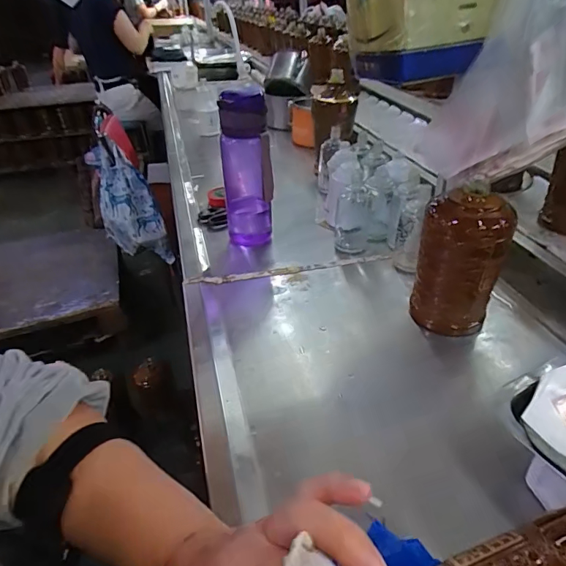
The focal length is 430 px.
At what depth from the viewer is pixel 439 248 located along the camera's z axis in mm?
482

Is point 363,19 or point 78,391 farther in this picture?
point 363,19

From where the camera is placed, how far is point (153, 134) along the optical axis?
2472 mm

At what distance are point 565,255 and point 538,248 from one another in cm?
3.7

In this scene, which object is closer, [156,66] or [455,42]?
[455,42]

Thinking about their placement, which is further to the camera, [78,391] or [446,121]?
[446,121]

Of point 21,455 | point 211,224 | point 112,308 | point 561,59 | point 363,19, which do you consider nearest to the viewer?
point 21,455

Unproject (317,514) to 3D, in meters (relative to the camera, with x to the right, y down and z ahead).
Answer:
(0.016, 0.104, 0.195)

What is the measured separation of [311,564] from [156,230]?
99.8cm

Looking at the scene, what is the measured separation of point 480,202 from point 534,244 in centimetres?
22.9

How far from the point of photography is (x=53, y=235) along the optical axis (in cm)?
181.9

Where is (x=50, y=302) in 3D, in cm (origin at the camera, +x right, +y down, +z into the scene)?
(-75.6, 6.3, 140.8)

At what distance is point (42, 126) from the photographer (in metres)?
2.46

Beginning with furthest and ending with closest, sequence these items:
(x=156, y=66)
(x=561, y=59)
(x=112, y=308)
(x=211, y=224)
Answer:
(x=156, y=66)
(x=112, y=308)
(x=211, y=224)
(x=561, y=59)

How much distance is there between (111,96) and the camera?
2.15 meters

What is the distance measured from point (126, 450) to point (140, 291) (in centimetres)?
167.9

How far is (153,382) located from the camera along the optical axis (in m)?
1.07

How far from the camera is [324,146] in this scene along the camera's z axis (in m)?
0.83

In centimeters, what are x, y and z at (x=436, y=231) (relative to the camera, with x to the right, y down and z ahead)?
(17.2, -5.8, 48.4)

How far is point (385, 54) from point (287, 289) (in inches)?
12.20

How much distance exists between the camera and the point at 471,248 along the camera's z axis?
0.46 meters

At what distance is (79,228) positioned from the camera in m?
1.79

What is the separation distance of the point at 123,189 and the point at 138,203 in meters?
0.05
